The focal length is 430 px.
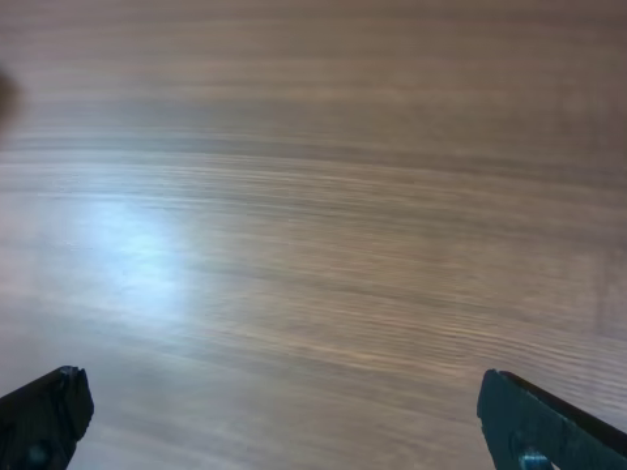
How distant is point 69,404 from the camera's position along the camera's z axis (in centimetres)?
8.5

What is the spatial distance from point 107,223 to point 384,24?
0.946 ft

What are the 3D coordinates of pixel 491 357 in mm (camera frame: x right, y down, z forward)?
(117, 80, 286)

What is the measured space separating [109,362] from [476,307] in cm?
28.1

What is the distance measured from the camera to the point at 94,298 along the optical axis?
0.343 metres

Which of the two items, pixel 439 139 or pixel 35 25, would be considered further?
pixel 35 25

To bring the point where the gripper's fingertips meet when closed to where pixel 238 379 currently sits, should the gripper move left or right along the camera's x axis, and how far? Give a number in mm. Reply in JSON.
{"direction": "left", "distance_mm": 49}

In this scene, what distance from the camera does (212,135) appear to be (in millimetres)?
357

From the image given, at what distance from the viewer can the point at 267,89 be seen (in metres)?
0.358

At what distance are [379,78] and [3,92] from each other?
0.379 metres

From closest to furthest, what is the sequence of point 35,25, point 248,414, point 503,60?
point 248,414
point 503,60
point 35,25

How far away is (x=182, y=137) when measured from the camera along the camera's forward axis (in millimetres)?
362

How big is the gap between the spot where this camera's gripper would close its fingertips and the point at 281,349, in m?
0.221

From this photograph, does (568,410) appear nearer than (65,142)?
Yes

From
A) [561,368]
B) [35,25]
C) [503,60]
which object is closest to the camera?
[561,368]

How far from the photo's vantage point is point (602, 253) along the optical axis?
288mm

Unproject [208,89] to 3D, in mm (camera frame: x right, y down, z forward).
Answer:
(-93, -129, 368)

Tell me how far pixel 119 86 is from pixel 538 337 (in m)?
0.401

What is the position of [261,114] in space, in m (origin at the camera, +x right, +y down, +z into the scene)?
(-0.044, -0.101, 0.353)

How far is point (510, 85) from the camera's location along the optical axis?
0.323m

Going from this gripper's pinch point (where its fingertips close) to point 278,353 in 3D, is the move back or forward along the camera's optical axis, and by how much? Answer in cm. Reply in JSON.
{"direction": "forward", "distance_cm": 21.4}

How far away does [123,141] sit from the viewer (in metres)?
0.372

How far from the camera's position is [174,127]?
1.199 feet

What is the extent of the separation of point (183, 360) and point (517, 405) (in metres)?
0.281

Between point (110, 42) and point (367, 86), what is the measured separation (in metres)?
0.258

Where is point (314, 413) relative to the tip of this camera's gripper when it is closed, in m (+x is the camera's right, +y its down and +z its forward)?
(0.007, 0.090, 0.201)
